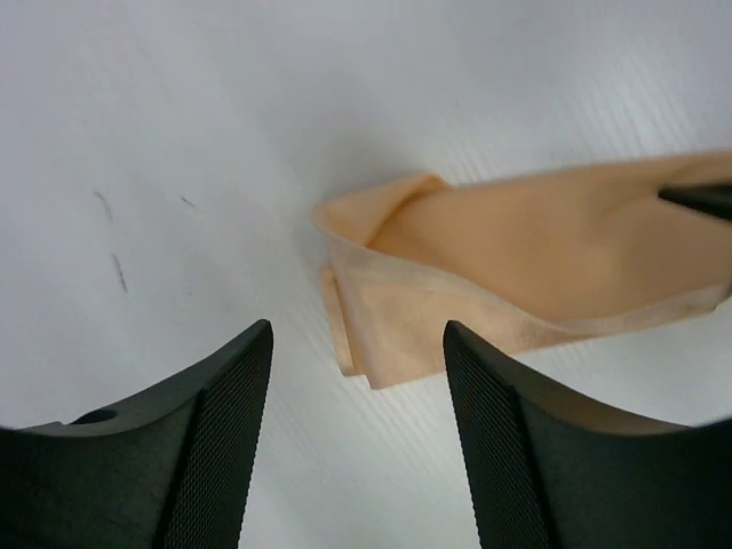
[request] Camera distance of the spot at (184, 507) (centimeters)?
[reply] Approximately 8 centimeters.
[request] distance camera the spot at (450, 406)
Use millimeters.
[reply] 268 millimeters, roughly.
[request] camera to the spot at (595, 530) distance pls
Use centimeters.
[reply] Roughly 6 centimeters.
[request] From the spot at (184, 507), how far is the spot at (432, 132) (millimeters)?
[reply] My estimate is 210 millimeters.
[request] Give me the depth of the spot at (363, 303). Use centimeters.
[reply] Maybe 22 centimeters.
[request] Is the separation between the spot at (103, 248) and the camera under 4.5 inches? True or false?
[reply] False
